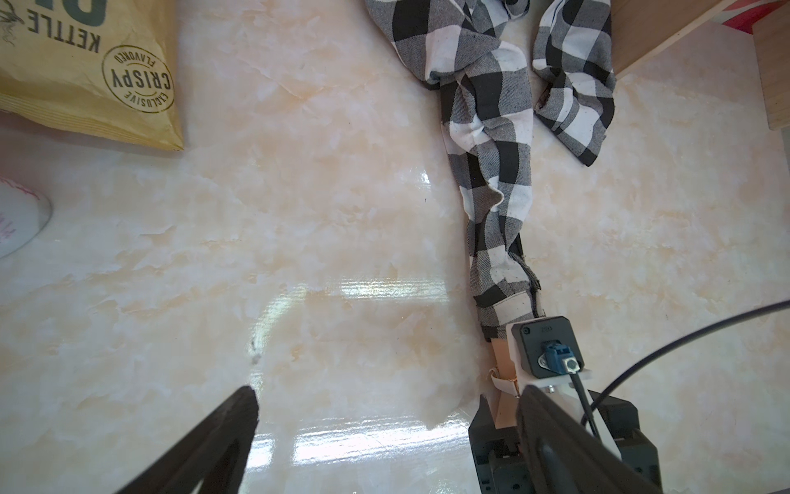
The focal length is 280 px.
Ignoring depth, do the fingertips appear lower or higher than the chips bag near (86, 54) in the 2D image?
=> lower
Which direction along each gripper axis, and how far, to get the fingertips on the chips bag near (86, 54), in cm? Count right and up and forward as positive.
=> (-22.3, 11.3, 17.6)
